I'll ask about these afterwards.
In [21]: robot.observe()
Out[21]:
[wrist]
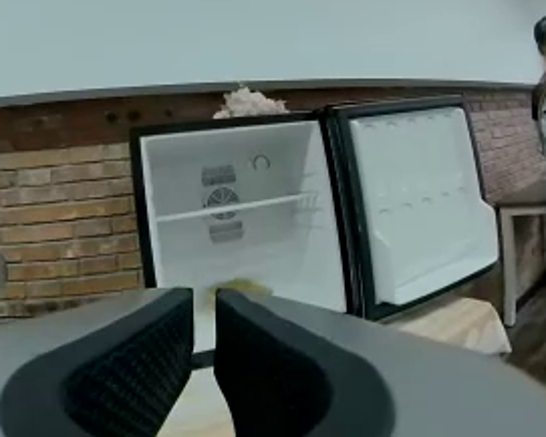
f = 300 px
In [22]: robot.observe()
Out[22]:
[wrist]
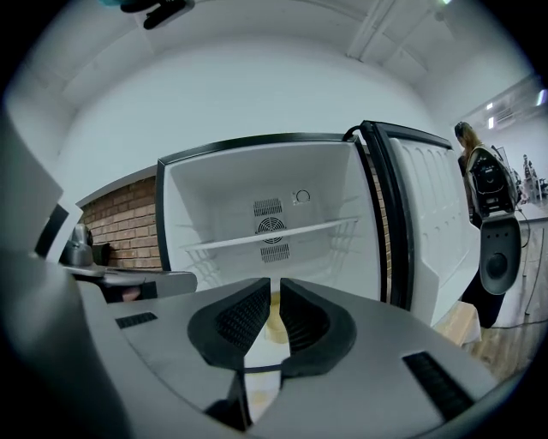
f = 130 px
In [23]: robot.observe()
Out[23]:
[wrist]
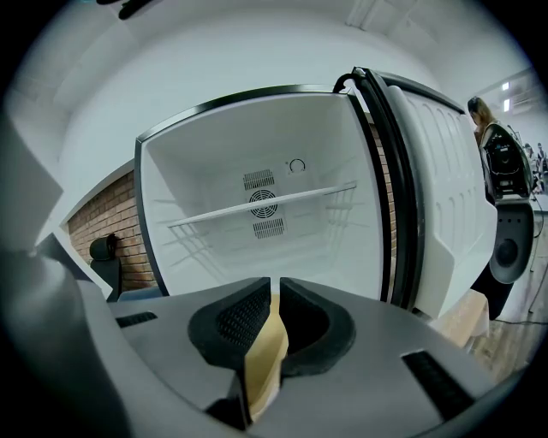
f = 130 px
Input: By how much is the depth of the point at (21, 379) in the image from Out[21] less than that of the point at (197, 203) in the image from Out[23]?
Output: 297 mm
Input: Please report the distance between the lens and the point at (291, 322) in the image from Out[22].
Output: around 85 mm
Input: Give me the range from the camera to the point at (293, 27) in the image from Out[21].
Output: around 1001 mm
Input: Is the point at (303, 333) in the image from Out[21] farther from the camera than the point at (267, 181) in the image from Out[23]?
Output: no
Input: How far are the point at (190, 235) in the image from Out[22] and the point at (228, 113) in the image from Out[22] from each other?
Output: around 632 mm
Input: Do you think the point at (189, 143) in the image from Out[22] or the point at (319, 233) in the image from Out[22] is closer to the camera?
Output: the point at (319, 233) in the image from Out[22]
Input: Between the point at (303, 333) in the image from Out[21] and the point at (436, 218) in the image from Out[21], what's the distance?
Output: around 751 mm
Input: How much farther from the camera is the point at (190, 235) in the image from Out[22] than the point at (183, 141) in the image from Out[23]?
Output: 51 mm
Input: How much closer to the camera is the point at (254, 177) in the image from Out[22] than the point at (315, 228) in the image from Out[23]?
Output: 58 mm
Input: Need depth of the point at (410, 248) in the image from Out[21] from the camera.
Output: around 704 mm
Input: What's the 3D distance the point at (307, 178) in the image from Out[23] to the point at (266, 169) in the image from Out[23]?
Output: around 129 mm
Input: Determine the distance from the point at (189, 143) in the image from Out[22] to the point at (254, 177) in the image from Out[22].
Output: around 459 mm
